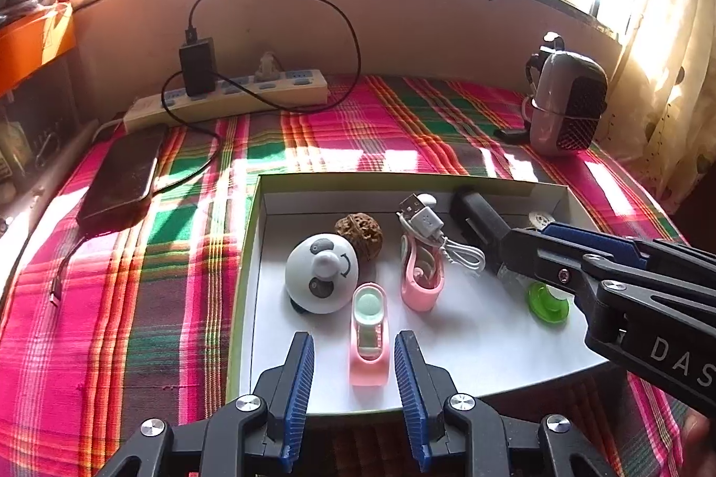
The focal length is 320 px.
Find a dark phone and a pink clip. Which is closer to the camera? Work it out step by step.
Dark phone: pixel (117, 199), depth ~ 21.0 cm
Pink clip: pixel (368, 327), depth ~ 14.5 cm
Compare the depths: 14.5 < 21.0
Answer: pink clip
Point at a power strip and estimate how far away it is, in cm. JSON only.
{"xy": [298, 87], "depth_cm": 33.2}
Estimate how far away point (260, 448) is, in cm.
6.6
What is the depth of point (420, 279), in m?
0.178
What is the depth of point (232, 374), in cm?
11.4
